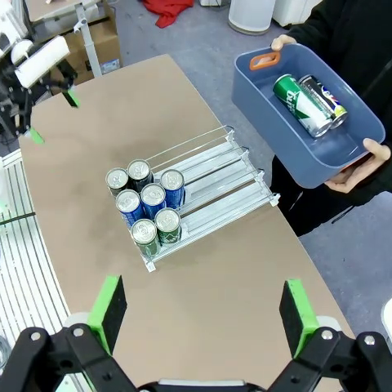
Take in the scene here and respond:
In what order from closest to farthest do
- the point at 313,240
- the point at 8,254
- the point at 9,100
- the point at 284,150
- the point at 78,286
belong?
the point at 9,100, the point at 284,150, the point at 78,286, the point at 8,254, the point at 313,240

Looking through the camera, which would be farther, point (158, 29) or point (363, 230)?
point (158, 29)

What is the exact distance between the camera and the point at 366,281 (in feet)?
5.238

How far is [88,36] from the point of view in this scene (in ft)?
5.192

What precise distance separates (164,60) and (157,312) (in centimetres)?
83.3

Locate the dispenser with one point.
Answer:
(220, 175)

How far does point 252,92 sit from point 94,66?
68.49 inches

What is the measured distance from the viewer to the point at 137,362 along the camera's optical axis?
59.2cm

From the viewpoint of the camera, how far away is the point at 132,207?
23.42 inches

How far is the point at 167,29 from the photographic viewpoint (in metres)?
2.372

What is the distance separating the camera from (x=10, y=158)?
3.136ft

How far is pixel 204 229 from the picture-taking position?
0.724 m

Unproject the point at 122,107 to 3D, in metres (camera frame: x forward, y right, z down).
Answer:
(0.882, -0.233, -0.281)

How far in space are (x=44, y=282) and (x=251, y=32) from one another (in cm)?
249.9

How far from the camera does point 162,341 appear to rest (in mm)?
615

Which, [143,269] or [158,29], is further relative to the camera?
[158,29]

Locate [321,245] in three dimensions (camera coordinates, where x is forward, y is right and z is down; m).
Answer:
(1.680, 0.771, 0.301)

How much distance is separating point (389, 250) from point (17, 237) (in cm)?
209.7
